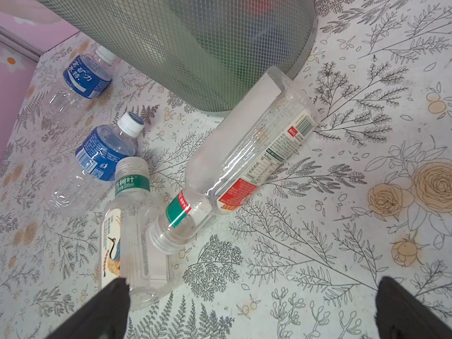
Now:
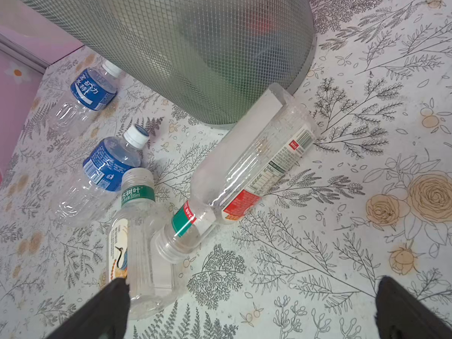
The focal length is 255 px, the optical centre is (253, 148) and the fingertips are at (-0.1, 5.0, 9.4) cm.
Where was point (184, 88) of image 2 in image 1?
[178, 72]
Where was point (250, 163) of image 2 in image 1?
[247, 151]
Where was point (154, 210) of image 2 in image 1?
[149, 200]
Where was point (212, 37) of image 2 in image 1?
[206, 14]
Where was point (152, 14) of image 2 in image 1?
out of view
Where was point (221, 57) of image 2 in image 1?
[216, 38]
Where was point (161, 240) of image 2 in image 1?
[155, 231]
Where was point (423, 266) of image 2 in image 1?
[427, 258]
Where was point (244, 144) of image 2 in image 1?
[241, 131]
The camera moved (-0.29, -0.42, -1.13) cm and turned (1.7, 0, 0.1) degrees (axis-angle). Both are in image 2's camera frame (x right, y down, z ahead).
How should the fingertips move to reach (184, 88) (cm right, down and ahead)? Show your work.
Same point in image 1: (178, 72)
Lens distortion: small
Corrected for the turn = (178, 72) rotated by (-1.7, 0, -0.1) degrees = (178, 80)
Disparity in y = 80 − 88 = -8 px, too small to triangulate
Depth by eye ≈ 25.4 cm
Right of the camera ≈ -6.9 cm
Down from the camera ≈ -5.6 cm
Offset = (right, down, depth) − fingertips = (-6.9, -5.6, 25.4) − (-0.1, 5.0, 9.4) = (-6.8, -10.6, 16.0) cm
Would closing now pinch that exact spot? no
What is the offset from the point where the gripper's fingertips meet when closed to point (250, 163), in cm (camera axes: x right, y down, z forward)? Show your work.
Same point in image 1: (247, 151)
Lens distortion: small
Corrected for the turn = (247, 151) rotated by (-1.7, 0, -0.1) degrees = (247, 159)
Disparity in y = 159 − 163 = -4 px, too small to triangulate
Depth by eye ≈ 23.6 cm
Right of the camera = (x − centre x) × depth ÷ focal length = (250 − 253) × 23.6 ÷ 255 = -0.3 cm
Down from the camera = (y − centre y) × depth ÷ focal length = (163 − 148) × 23.6 ÷ 255 = 1.4 cm
Offset = (right, down, depth) − fingertips = (-0.3, 1.4, 23.6) − (-0.1, 5.0, 9.4) = (-0.2, -3.6, 14.2) cm
Would closing now pinch that exact spot? no
